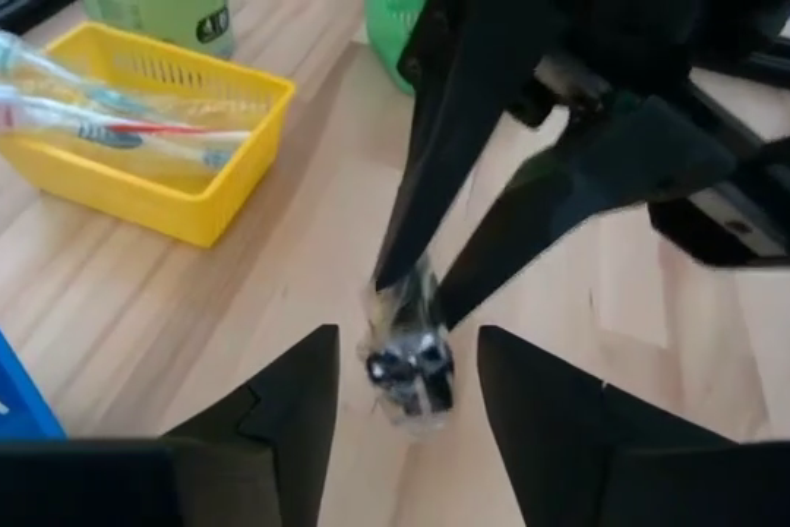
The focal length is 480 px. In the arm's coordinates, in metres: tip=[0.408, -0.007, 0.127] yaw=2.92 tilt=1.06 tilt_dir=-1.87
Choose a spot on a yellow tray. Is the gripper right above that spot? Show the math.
Yellow tray: pixel (174, 210)
Going straight down, the gripper lands at: (411, 350)
Error right in the picture ≈ -0.101 m
Error up in the picture ≈ 0.125 m
Picture right, in the arm's axes = (cos(yaw), sin(yaw)) = (cos(2.92), sin(2.92)) = (-0.976, 0.220)
Picture up, in the arm's axes = (-sin(yaw), cos(yaw)) = (-0.220, -0.976)
Move = error right × picture right + error up × picture up = -0.101 × (-0.976, 0.220) + 0.125 × (-0.220, -0.976) = (0.071, -0.144) m
Goal = tip + move = (0.408, -0.007) + (0.071, -0.144) = (0.479, -0.151) m
Distance to move = √(0.071² + (-0.144)²) = 0.161 m
Lined up (within 0.02 m)? 0.161 ≥ 0.02, so no
